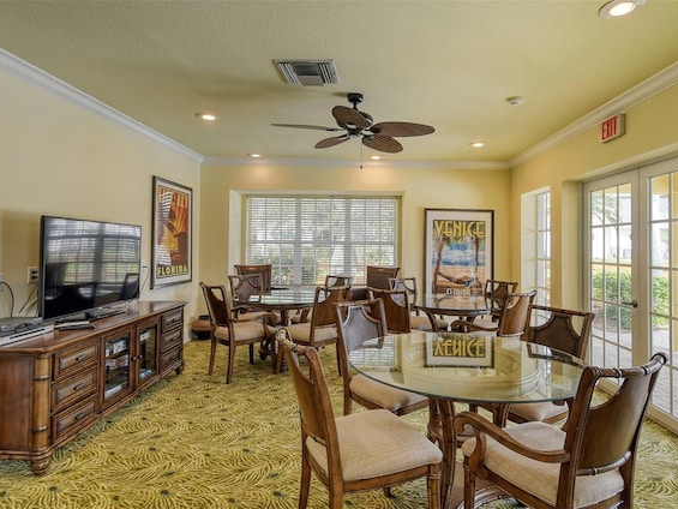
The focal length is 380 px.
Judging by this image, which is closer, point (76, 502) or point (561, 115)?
point (76, 502)

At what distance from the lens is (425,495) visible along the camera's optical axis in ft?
6.89

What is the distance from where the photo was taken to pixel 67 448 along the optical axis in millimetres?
2629

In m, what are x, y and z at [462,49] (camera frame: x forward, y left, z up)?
(2.43, -0.80, 1.33)

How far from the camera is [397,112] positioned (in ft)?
11.8

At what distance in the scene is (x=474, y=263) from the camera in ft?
18.3

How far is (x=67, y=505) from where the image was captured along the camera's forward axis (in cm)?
207

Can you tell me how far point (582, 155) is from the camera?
370cm

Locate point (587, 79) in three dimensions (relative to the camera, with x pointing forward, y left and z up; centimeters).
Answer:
(278, -187, 131)

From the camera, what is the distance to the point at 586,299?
156 inches

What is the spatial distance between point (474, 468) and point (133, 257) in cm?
335

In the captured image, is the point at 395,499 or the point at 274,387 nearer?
the point at 395,499

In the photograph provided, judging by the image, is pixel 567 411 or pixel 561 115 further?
pixel 561 115

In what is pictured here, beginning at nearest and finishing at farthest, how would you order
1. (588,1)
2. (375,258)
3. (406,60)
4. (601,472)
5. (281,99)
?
1. (601,472)
2. (588,1)
3. (406,60)
4. (281,99)
5. (375,258)

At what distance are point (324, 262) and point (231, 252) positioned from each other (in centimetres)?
144

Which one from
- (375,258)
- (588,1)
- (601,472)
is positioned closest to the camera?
(601,472)

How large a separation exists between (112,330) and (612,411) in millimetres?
3105

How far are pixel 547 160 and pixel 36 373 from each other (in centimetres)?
506

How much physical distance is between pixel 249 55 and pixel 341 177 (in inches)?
123

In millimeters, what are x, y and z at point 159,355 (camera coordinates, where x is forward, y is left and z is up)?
(3622, 1671, -945)

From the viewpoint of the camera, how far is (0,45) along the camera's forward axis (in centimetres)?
256

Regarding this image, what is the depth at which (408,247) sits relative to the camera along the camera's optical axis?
565cm

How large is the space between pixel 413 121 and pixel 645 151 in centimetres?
197
